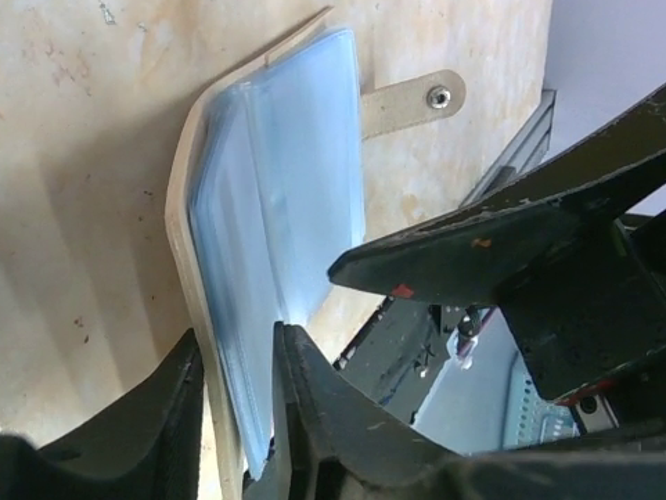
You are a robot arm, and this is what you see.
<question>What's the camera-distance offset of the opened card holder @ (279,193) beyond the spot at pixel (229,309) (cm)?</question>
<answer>4.0</answer>
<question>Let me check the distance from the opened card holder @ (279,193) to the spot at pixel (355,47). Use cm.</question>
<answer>8.4</answer>
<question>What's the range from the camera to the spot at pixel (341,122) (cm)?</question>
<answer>23.8</answer>
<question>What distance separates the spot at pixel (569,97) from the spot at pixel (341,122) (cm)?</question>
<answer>56.5</answer>
